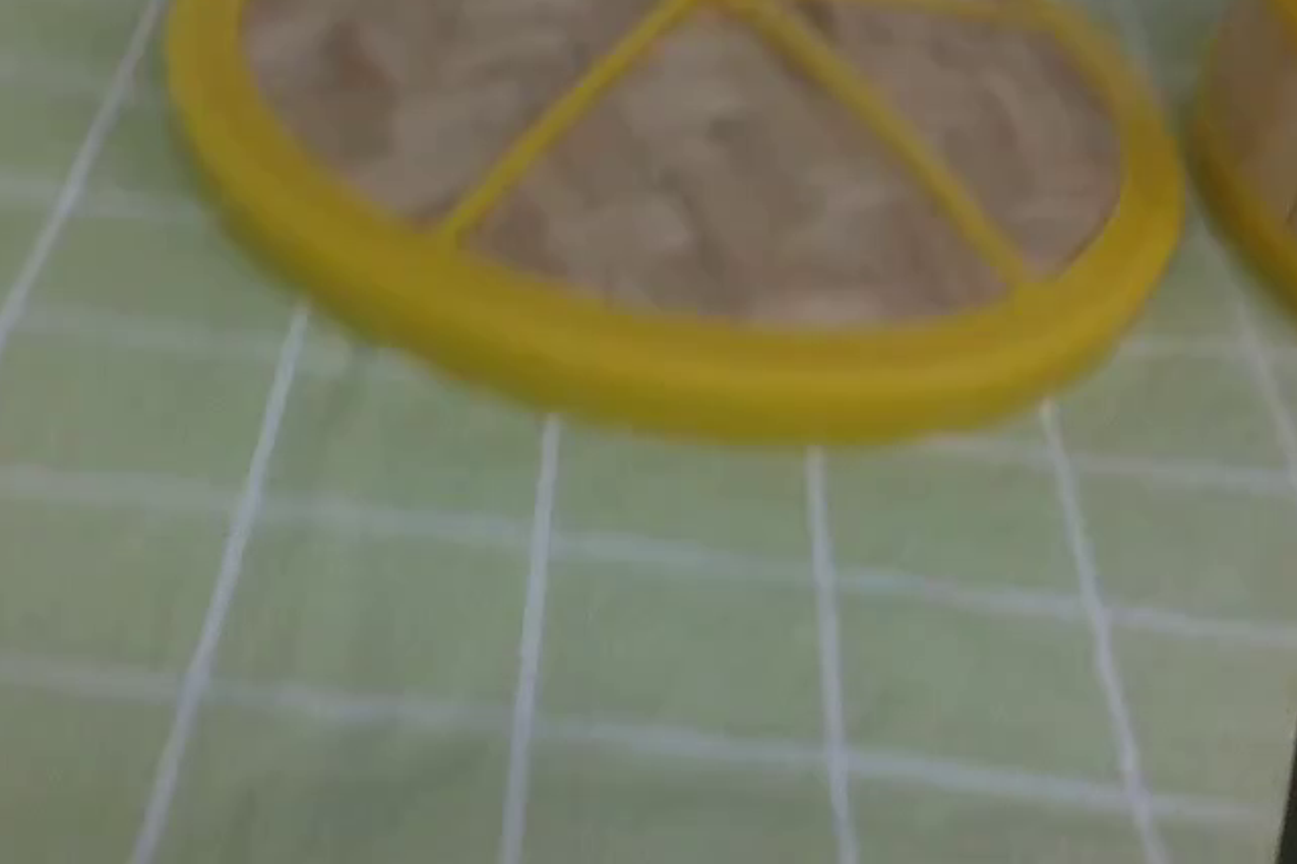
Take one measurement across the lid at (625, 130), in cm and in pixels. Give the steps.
Real size ≈ 20.9 cm
Opposite edges: (172, 36), (1171, 244)
Size in pixels = √((1171 − 172)² + (244 − 36)²) = 1020 px
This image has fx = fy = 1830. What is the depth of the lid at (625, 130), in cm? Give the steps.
Depth = focal length × real size ÷ size in pixels = 1830 × 20.9 ÷ 1020 = 37.5 cm
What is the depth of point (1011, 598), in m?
0.314
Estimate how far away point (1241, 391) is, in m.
0.371
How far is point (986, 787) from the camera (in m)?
0.281
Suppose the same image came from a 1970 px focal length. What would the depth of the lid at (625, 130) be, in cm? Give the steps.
Depth = focal length × real size ÷ size in pixels = 1970 × 20.9 ÷ 1020 = 40.4 cm
